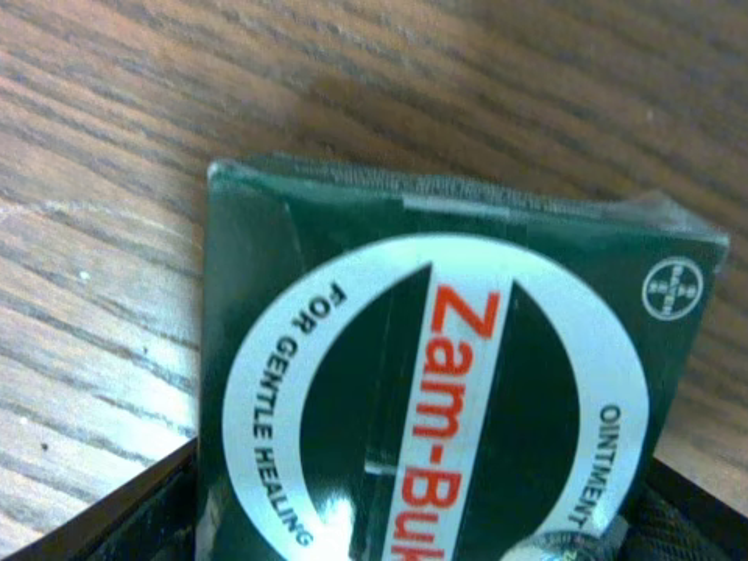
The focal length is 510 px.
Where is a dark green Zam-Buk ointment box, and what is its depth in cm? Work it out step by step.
Pixel: (451, 318)
Edges: (202, 356), (682, 372)
Size in pixels = sqrt((682 - 202)^2 + (372 - 356)^2) = 480 px
Actual size: about 6.0 cm
Depth = focal length * actual size / size in pixels = 510 * 6.0 / 480 = 6.4 cm
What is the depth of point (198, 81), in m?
0.081
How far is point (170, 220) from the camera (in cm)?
8.6
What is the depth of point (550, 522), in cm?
6.9
